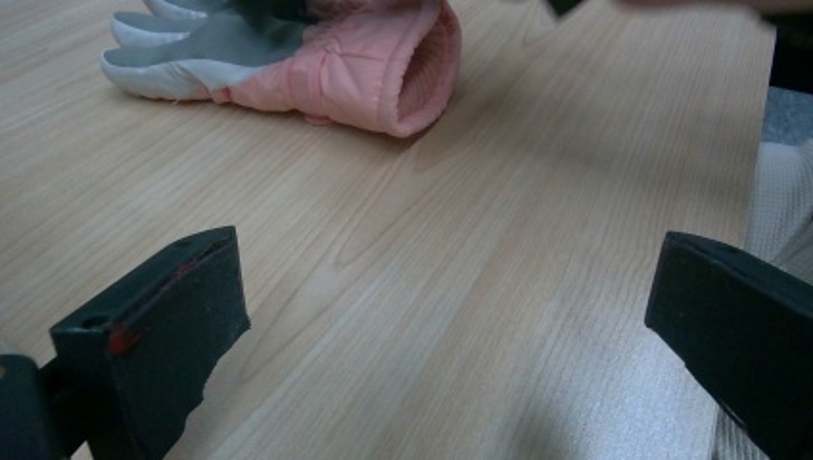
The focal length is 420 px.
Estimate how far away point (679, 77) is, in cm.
22.5
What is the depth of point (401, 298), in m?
0.147
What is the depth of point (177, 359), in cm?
6.8
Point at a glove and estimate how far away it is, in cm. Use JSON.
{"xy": [357, 69], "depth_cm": 17.5}
